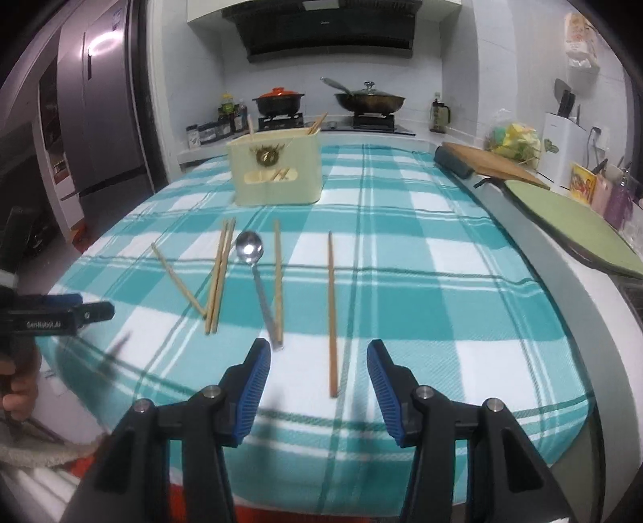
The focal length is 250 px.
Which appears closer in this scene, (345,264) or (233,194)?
(345,264)

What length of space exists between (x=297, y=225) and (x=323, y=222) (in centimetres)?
3.9

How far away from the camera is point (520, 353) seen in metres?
0.163

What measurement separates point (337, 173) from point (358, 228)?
27.0cm

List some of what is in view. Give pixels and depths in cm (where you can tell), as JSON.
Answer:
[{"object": "holder", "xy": [277, 169], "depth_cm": 37.8}, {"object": "lone chopstick", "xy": [332, 314], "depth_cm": 22.5}, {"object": "orange-lidded pot", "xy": [279, 101], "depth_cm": 87.2}, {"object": "wok", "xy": [368, 101], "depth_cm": 78.8}, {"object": "fridge", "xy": [97, 121]}, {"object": "spoon", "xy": [250, 246], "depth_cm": 29.5}]

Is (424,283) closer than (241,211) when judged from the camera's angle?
Yes

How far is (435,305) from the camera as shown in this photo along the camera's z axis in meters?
0.224

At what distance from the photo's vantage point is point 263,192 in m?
0.407

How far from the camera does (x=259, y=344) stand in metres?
0.115

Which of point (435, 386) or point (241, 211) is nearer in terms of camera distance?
point (435, 386)

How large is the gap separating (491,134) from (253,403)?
3.440ft

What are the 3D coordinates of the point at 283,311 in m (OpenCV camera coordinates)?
(-0.032, 0.031, 0.232)

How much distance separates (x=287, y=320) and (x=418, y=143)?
801 millimetres

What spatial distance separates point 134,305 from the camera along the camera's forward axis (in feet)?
0.793

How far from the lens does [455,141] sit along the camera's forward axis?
77.3 cm

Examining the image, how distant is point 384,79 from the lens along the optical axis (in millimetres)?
973

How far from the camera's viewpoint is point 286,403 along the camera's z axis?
15.9cm

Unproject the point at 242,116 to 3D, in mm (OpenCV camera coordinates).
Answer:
(-421, -906, 1122)
